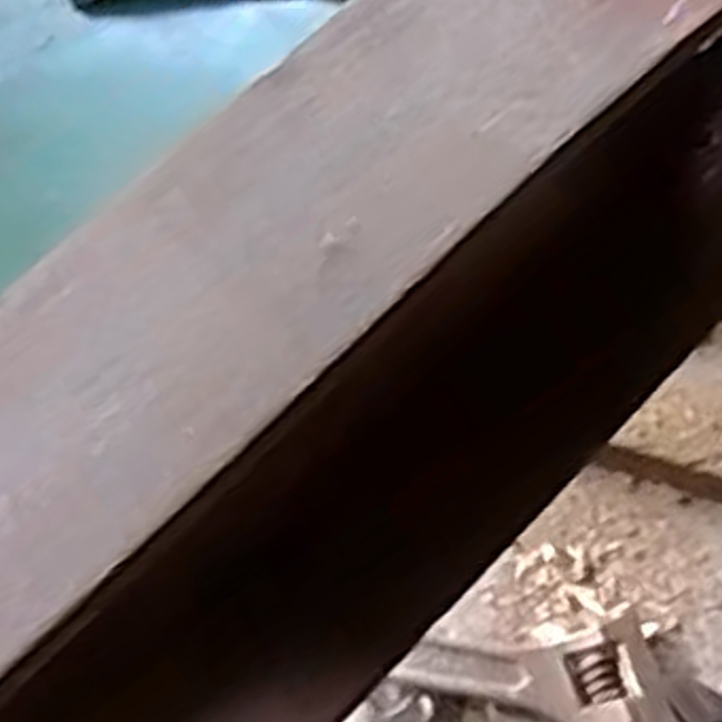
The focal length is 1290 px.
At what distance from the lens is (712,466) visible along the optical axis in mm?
756

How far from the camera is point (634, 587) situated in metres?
0.74

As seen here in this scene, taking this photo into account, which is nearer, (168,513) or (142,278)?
(168,513)

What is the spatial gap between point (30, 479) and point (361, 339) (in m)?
0.05

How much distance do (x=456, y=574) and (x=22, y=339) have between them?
11.1cm

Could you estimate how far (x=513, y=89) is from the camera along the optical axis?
0.19 meters

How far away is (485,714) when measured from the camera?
695 millimetres

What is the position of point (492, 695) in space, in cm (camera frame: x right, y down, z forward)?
(7.0, 17.9, 69.0)

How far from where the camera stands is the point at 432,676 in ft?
2.28

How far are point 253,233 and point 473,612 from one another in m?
0.58

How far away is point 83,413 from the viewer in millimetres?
168

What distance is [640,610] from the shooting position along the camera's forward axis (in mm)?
735

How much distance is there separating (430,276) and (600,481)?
2.048 ft

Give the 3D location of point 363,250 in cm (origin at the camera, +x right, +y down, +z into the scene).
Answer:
(0.0, -1.5, 17.5)

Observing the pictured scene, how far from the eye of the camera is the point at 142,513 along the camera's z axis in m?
0.16

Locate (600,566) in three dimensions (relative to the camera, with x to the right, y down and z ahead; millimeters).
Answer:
(137, 119, 748)

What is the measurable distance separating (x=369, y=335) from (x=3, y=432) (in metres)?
0.05

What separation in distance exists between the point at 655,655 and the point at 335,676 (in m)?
0.49

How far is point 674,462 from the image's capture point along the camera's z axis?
2.498 feet
